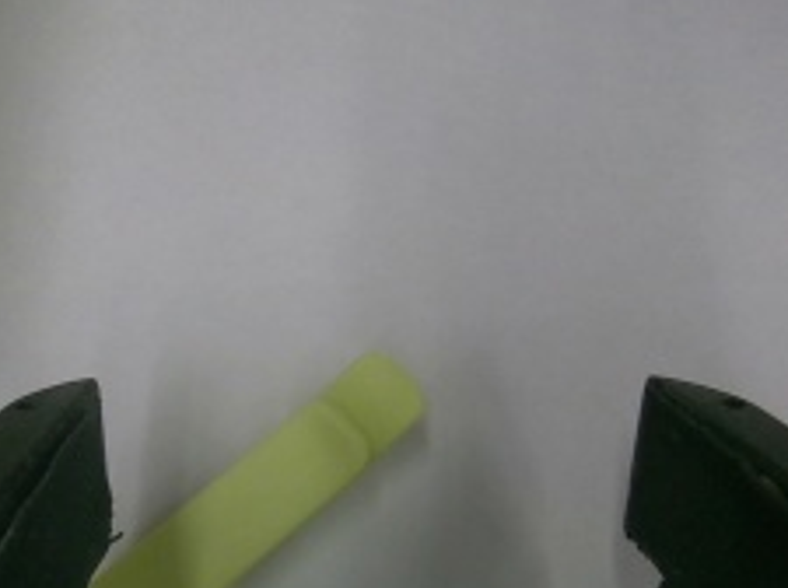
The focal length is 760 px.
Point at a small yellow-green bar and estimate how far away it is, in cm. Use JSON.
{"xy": [243, 526], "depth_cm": 11.2}
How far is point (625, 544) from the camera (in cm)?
11.9
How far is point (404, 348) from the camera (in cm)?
12.7
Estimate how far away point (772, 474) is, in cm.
7.3
